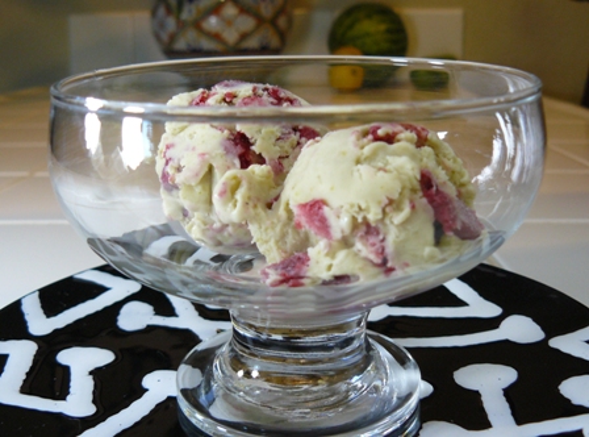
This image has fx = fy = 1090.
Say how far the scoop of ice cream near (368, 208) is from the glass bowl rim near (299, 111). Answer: 3.1 centimetres
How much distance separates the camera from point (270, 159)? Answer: 26.5 centimetres
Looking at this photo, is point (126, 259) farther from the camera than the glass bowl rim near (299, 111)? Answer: Yes
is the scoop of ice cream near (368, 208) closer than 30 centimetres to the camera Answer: Yes
